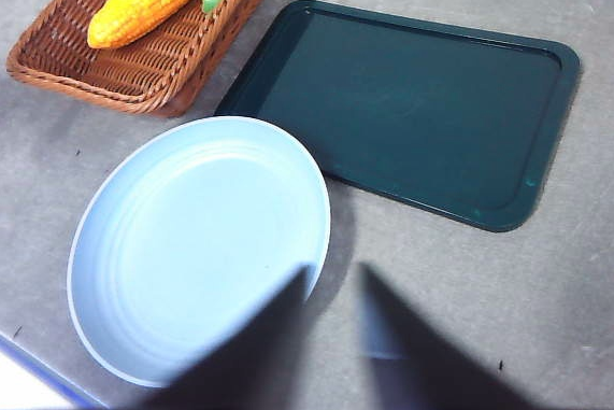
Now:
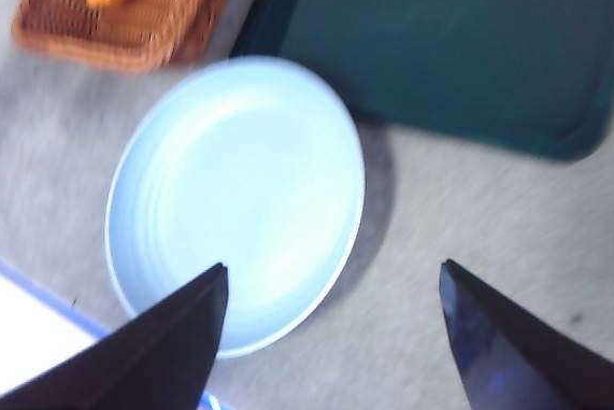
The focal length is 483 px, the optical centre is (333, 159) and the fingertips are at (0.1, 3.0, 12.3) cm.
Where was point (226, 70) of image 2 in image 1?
[211, 123]
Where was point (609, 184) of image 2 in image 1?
[532, 252]
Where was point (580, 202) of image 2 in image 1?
[509, 266]
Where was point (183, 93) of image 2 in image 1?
[167, 140]
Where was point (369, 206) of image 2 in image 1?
[330, 256]
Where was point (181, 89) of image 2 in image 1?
[165, 137]
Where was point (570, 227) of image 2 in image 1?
[500, 286]
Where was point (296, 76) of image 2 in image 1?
[276, 135]
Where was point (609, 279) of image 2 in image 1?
[526, 333]
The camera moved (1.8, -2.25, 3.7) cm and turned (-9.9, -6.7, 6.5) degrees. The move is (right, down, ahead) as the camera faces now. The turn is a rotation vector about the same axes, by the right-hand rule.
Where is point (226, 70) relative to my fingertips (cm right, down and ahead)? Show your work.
Same point in image 1: (211, 123)
Lens distortion: small
Without the rotation = (211, 123) rotated by (9.9, 6.7, -6.5) degrees = (259, 50)
Shift in x = 259 − 226 = 33 px
Pixels from centre = 259 − 333 = -74 px
Depth = (focal length × move right − pixels from centre × move ahead) ÷ shift = (483 × 1.8 − (-74) × 3.7) ÷ 33 = (869.4 − (-273.8)) ÷ 33 = 1143.2 ÷ 33 = 34.6 cm
Right of the camera = (x − centre x) × depth ÷ focal length = (226 − 333) × 34.6 ÷ 483 = -7.7 cm
Down from the camera = (y − centre y) × depth ÷ focal length = (70 − 159) × 34.6 ÷ 483 = -6.4 cm
From the fingertips = (right, down, depth) − fingertips = (-7.7, -6.4, 34.6) − (0.1, 3.0, 12.3) = (-7.8, -9.4, 22.3) cm
Is that point where the fingertips would close? no
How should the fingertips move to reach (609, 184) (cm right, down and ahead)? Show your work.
Same point in image 1: (532, 252)
Lens distortion: small
Without the rotation = (532, 252) rotated by (9.9, 6.7, -6.5) degrees = (603, 143)
Shift in y = 143 − 184 = -41 px
Pixels from centre = 143 − 159 = -16 px
Depth = (focal length × move down − pixels from centre × move ahead) ÷ shift = (483 × (-2.25) − (-16) × 3.7) ÷ (-41) = (-1086.75 − (-59.2)) ÷ (-41) = -1027.55 ÷ (-41) = 25.1 cm
Right of the camera = (x − centre x) × depth ÷ focal length = (609 − 333) × 25.1 ÷ 483 = 14.3 cm
Down from the camera = (y − centre y) × depth ÷ focal length = (184 − 159) × 25.1 ÷ 483 = 1.3 cm
From the fingertips = (right, down, depth) − fingertips = (14.3, 1.3, 25.1) − (0.1, 3.0, 12.3) = (14.2, -1.7, 12.8) cm
Is that point where the fingertips would close? no
